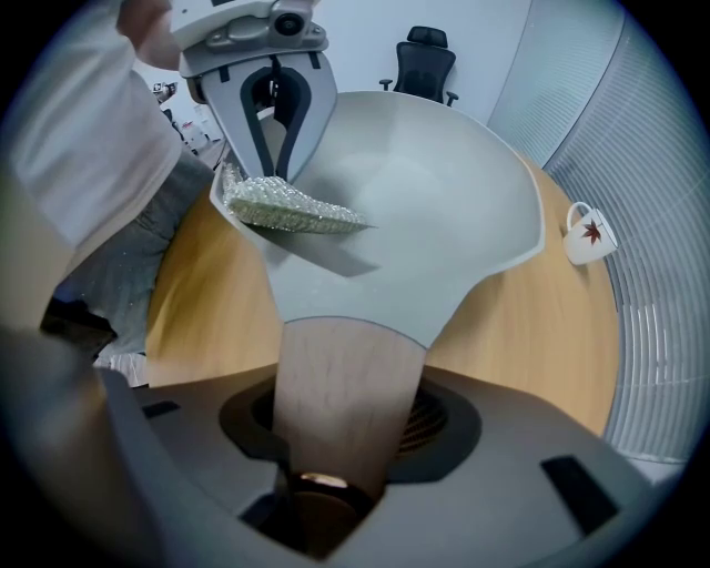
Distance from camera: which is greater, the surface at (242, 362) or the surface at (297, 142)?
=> The surface at (242, 362)
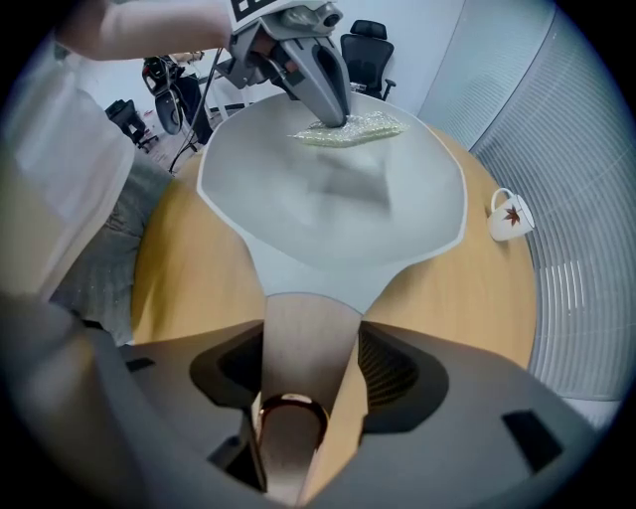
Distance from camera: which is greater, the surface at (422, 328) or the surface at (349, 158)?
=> The surface at (349, 158)
